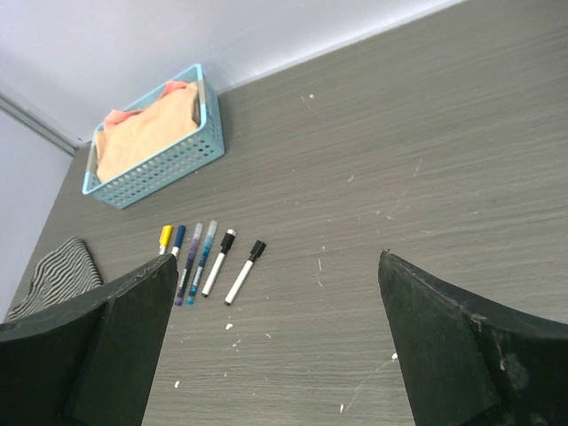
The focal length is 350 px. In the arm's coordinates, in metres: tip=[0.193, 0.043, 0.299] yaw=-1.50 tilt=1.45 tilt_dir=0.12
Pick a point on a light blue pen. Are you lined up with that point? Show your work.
Light blue pen: at (211, 230)
Spot straight below the gripper: (393, 365)
Error right in the picture ≈ -0.256 m
Error up in the picture ≈ 0.229 m
Picture right, in the arm's axes = (cos(yaw), sin(yaw)) = (cos(-1.50), sin(-1.50)) = (0.071, -0.997)
Picture up, in the arm's axes = (-sin(yaw), cos(yaw)) = (0.997, 0.071)
Move = error right × picture right + error up × picture up = -0.256 × (0.071, -0.997) + 0.229 × (0.997, 0.071) = (0.210, 0.271) m
Target = tip + move = (0.193, 0.043) + (0.210, 0.271) = (0.403, 0.314) m
Distance to move = √(0.210² + 0.271²) = 0.343 m
Lined up (within 0.02 m)? 0.343 ≥ 0.02, so no
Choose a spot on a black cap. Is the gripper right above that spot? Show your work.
Black cap: at (259, 246)
Spot straight below the gripper: (393, 365)
Error right in the picture ≈ -0.162 m
Error up in the picture ≈ 0.175 m
Picture right, in the arm's axes = (cos(yaw), sin(yaw)) = (cos(-1.50), sin(-1.50)) = (0.071, -0.997)
Picture up, in the arm's axes = (-sin(yaw), cos(yaw)) = (0.997, 0.071)
Move = error right × picture right + error up × picture up = -0.162 × (0.071, -0.997) + 0.175 × (0.997, 0.071) = (0.163, 0.174) m
Target = tip + move = (0.193, 0.043) + (0.163, 0.174) = (0.356, 0.217) m
Distance to move = √(0.163² + 0.174²) = 0.238 m
Lined up (within 0.02 m)? 0.238 ≥ 0.02, so no
